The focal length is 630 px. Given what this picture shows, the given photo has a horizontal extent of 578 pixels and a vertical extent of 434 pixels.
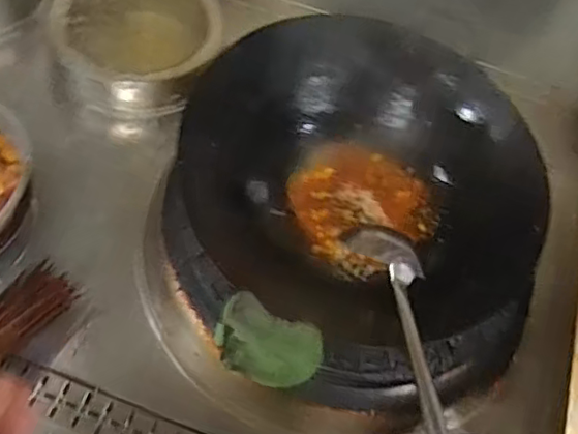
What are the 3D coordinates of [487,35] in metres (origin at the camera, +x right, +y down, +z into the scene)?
(0.396, -0.363, 1.274)

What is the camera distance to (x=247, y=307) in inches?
24.28

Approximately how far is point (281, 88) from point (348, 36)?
0.11 meters

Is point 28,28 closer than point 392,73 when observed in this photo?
No

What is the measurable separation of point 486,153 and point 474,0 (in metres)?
0.62

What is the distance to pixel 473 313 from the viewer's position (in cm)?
76.2

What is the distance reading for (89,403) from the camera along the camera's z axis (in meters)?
0.78

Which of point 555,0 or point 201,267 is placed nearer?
point 201,267

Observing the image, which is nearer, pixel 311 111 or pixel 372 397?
pixel 372 397

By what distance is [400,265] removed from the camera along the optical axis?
0.72 meters

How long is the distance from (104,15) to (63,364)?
575 mm

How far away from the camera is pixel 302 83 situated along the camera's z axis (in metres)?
0.87

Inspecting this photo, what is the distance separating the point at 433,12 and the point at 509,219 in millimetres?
705

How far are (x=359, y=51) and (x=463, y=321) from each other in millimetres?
376

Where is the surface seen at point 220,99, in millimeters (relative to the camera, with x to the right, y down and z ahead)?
(-87, -149, 797)

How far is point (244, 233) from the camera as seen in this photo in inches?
30.89

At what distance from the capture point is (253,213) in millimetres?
784

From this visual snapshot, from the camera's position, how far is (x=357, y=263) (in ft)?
2.77

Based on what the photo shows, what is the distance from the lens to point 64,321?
31.86 inches

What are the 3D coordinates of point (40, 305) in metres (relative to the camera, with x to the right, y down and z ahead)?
(-0.313, 0.110, 0.788)

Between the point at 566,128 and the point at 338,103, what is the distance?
1.679ft

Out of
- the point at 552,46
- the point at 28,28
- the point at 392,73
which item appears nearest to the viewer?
the point at 392,73

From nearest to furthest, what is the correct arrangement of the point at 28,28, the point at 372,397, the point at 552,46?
1. the point at 372,397
2. the point at 28,28
3. the point at 552,46
